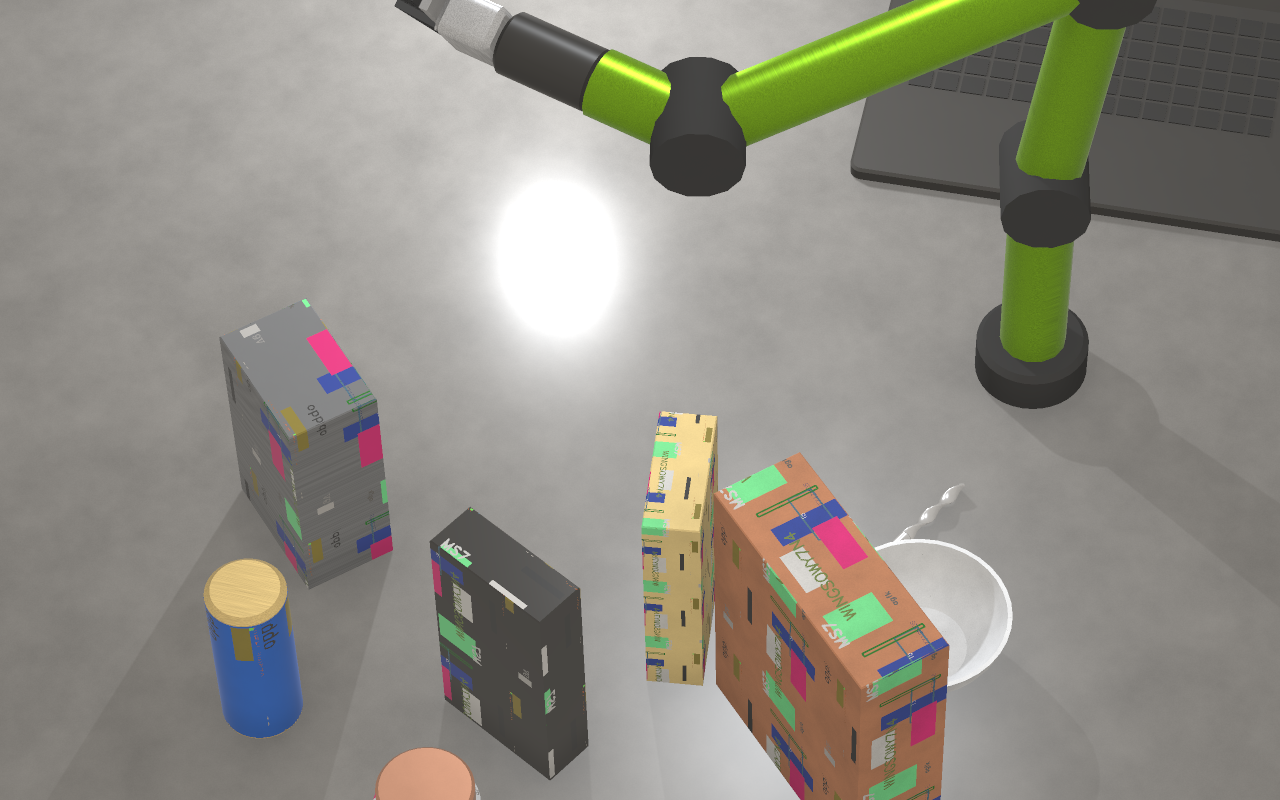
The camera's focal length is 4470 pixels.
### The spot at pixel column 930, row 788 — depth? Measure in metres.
2.81 m.

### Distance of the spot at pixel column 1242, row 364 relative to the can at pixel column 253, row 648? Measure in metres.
0.73 m.

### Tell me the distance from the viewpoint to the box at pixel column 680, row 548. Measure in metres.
2.82 m.

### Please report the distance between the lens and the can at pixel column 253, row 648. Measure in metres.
2.83 m.

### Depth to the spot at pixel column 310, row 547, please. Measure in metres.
2.96 m.

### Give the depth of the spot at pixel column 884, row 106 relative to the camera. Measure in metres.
3.23 m.

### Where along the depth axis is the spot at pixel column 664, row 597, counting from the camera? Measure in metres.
2.86 m.

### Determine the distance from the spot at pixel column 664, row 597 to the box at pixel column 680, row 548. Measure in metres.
0.06 m.

